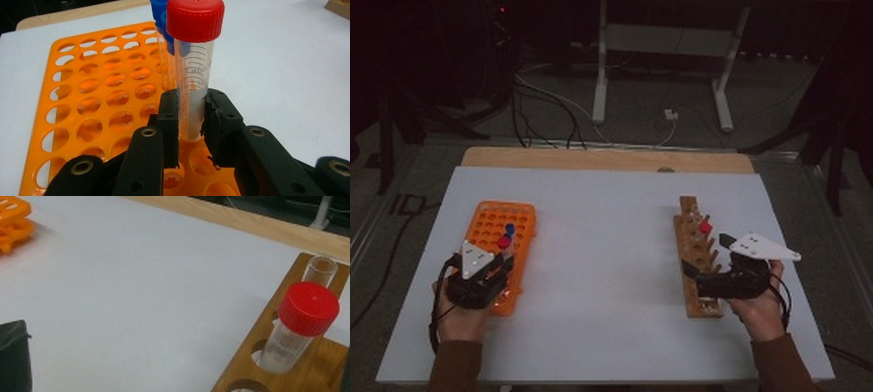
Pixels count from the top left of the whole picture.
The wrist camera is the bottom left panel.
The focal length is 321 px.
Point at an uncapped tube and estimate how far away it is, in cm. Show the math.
Location: (321, 270)
Opposite edges: (308, 266), (334, 276)
Apparent span = sqrt((334 - 308)^2 + (276 - 266)^2) = 28 px
Physical span ≈ 1.4 cm
Depth = focal length * physical span / apparent span = 321 * 1.4 / 28 = 16.1 cm
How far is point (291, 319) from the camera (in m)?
0.12
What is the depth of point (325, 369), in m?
0.24
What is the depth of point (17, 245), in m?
0.42
